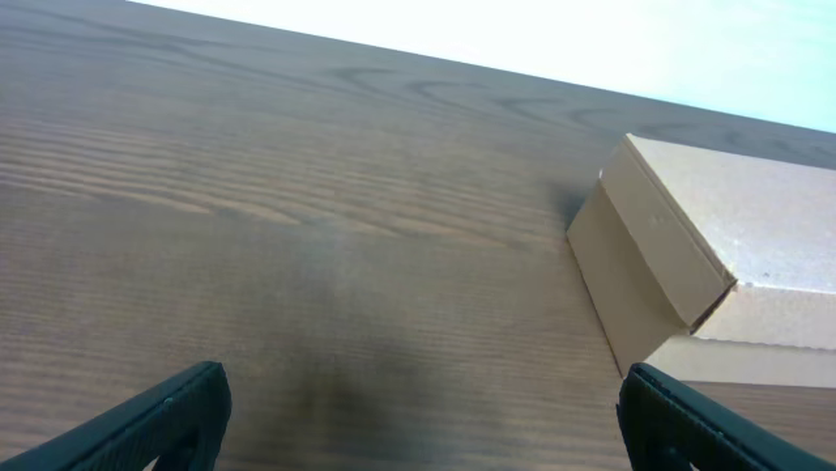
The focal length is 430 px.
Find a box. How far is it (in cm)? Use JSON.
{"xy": [703, 226], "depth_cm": 22.5}
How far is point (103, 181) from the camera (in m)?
0.302
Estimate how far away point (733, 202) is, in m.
0.251
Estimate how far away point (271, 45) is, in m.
0.507
